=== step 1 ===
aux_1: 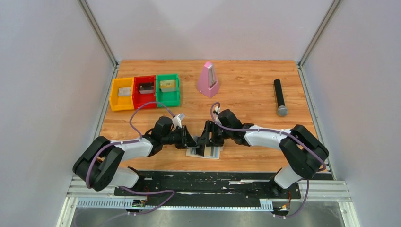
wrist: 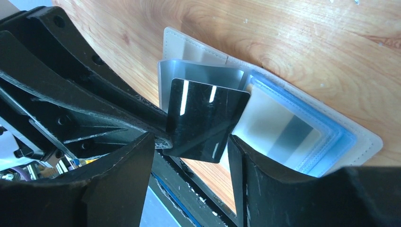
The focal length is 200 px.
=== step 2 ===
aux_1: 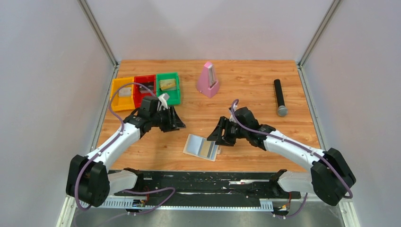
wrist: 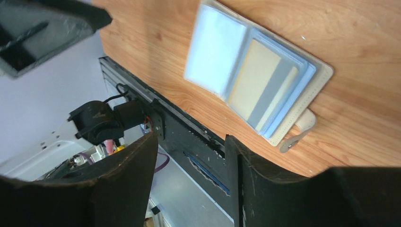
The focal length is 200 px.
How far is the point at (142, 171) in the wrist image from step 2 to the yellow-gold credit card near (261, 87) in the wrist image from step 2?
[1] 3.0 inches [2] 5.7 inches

[2]

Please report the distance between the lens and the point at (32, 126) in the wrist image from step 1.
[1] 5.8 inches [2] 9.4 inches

[1]

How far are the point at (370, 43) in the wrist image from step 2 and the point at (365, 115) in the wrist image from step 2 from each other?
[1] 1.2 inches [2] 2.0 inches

[2]

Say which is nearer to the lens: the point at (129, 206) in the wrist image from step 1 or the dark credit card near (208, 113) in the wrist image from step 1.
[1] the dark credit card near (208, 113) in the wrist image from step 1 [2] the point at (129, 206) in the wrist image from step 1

[2]

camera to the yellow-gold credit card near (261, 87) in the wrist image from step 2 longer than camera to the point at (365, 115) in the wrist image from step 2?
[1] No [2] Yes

[2]

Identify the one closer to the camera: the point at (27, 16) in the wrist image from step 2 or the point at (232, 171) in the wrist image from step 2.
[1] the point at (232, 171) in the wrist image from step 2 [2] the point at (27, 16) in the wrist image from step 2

[1]

